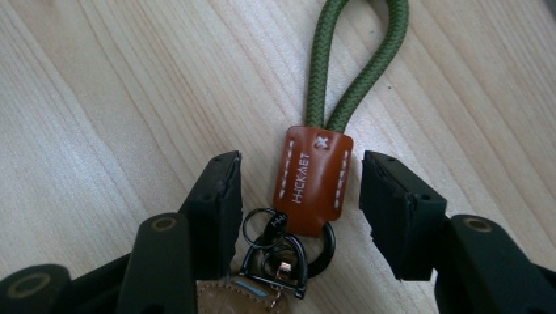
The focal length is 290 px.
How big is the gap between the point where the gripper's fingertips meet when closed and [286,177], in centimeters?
1.0

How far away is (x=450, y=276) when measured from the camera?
0.06 meters

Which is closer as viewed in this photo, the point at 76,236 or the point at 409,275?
the point at 409,275

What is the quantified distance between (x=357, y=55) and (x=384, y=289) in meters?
0.10

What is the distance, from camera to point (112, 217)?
11.2 centimetres

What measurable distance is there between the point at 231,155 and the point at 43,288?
0.179 feet

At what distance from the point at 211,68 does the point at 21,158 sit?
84 millimetres

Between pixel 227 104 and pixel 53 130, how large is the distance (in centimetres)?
7.1

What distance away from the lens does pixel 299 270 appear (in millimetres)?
105

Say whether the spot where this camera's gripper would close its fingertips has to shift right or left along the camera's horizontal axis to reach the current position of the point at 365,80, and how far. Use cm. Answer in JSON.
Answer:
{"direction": "right", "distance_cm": 2.5}

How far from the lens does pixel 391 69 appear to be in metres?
0.12

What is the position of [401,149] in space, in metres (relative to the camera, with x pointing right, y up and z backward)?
(0.050, 0.003, -0.114)

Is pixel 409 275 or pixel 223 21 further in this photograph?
pixel 223 21

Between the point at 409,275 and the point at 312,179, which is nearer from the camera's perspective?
the point at 409,275

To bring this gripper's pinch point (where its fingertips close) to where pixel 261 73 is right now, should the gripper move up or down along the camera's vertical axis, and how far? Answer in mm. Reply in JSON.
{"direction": "up", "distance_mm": 40}

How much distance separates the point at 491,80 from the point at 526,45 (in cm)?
2.1

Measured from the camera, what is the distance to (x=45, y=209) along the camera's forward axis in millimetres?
112

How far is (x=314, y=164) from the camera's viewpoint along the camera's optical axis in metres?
0.10

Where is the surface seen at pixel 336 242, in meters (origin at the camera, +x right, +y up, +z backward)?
(0.023, -0.034, -0.113)

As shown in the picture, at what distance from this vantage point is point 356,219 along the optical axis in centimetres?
11.3

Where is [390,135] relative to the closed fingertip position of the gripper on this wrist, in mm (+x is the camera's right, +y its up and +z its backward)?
(36, 15, -2)

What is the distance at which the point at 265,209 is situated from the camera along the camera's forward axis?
0.11 meters

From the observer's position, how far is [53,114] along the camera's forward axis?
0.11 m

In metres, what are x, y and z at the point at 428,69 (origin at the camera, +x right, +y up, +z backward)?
(0.062, 0.035, -0.116)

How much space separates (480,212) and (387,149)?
45 mm
